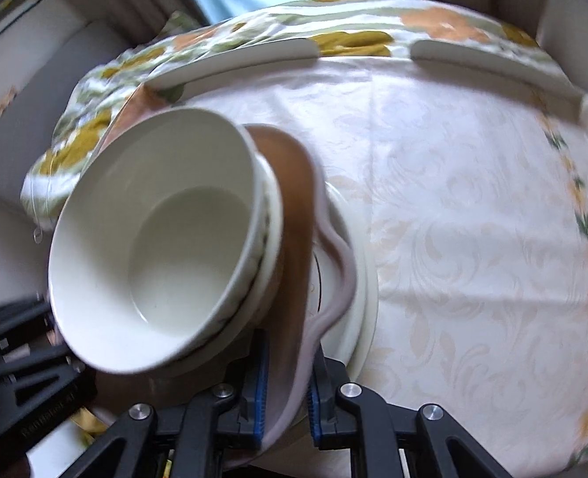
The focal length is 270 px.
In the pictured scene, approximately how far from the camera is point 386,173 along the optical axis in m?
0.188

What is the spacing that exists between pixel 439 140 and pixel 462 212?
70 millimetres

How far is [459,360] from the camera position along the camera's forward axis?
12.4 cm

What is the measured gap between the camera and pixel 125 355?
8.4cm

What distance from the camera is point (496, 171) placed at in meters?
0.168

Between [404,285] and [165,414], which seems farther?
[404,285]

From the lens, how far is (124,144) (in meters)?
0.113

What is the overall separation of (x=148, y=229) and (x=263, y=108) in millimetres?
178

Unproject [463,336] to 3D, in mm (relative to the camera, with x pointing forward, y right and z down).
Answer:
(129, 101, 54)

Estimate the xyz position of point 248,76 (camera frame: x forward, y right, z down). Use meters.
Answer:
(0.281, -0.052, -0.197)

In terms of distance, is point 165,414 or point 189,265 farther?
point 189,265

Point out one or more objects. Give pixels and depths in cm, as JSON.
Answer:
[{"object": "bowls", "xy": [159, 251], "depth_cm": 13.2}, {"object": "pale floral cloth", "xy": [459, 216], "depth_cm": 16.1}]

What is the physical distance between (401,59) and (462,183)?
174 millimetres

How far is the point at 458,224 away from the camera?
0.159m

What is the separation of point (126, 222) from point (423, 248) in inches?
7.02

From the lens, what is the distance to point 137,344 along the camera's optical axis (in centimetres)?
9.9

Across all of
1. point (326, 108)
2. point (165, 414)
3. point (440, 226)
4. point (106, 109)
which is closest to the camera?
point (165, 414)

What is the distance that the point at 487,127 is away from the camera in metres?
0.186
